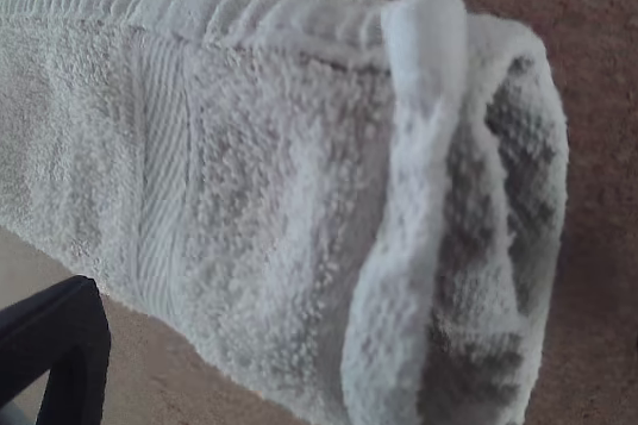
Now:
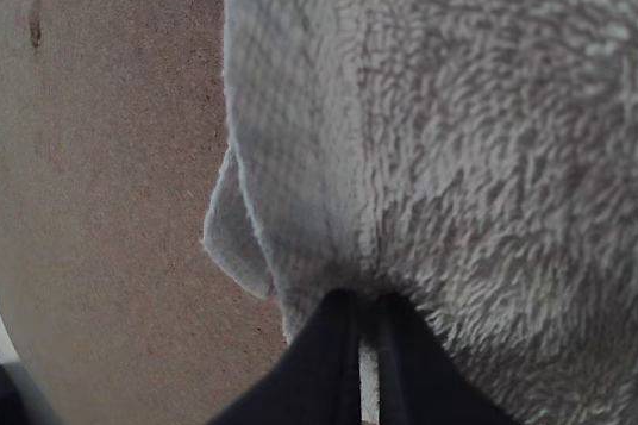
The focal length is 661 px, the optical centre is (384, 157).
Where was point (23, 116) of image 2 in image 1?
out of view
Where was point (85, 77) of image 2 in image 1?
out of view
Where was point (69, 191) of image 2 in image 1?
out of view
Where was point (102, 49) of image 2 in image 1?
out of view
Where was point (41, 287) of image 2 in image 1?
out of view
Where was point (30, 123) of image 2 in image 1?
out of view
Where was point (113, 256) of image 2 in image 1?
out of view
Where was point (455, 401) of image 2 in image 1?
on the gripper
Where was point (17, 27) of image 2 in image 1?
out of view
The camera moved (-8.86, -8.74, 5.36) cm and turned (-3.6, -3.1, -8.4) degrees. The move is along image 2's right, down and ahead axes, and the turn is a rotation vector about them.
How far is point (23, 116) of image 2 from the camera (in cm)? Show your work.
In image 1: out of view, so can't triangulate
Estimated depth ≈ 28.4 cm
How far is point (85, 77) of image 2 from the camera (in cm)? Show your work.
In image 1: out of view, so can't triangulate
Estimated depth ≈ 22.7 cm
